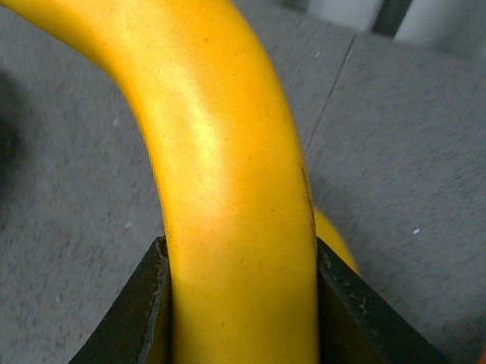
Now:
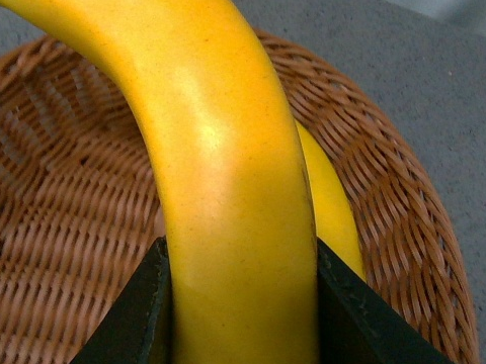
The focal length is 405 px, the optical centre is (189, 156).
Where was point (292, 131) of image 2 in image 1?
moved
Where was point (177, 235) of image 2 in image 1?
moved
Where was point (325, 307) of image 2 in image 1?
on the gripper
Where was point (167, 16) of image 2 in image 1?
moved
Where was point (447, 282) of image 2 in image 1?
out of view
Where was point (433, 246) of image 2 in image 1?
out of view
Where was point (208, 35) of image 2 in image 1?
moved
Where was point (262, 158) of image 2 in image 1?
moved
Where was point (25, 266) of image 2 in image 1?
out of view
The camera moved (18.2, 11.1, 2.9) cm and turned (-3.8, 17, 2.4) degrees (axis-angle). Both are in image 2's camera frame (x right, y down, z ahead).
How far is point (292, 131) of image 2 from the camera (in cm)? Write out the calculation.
In image 1: it moved, so can't triangulate
Depth by eye ≈ 8.3 cm
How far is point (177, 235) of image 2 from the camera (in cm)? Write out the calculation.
In image 1: it moved, so can't triangulate
Depth by eye ≈ 8.1 cm
